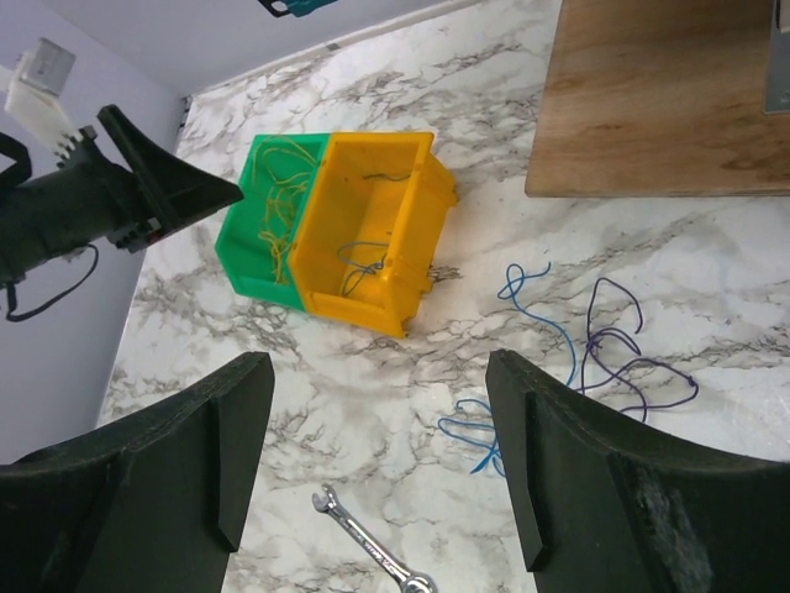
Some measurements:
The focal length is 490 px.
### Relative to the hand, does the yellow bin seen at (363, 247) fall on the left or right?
left

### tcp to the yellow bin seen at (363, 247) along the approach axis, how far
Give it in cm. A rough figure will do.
30cm

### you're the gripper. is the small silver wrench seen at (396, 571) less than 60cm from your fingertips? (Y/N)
Y

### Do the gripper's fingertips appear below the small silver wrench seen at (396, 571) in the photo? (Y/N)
N

